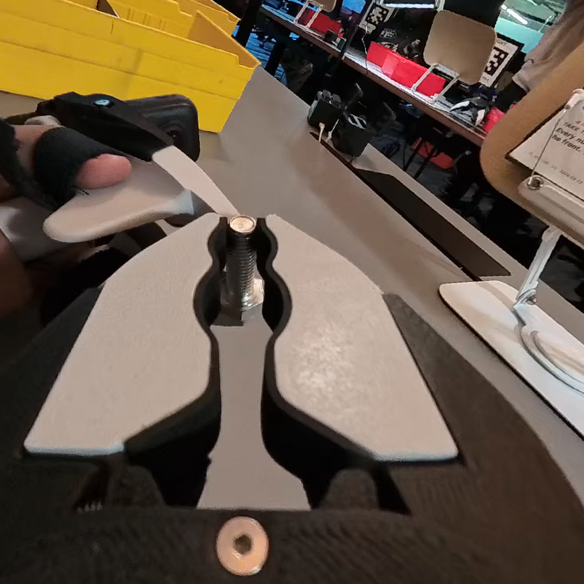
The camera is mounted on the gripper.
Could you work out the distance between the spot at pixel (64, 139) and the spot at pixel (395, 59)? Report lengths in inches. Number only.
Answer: 95.4
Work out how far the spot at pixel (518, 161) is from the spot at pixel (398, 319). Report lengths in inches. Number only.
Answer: 14.5
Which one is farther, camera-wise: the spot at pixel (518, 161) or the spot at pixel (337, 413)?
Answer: spot at pixel (518, 161)
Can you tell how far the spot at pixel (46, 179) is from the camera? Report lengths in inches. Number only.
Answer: 5.9
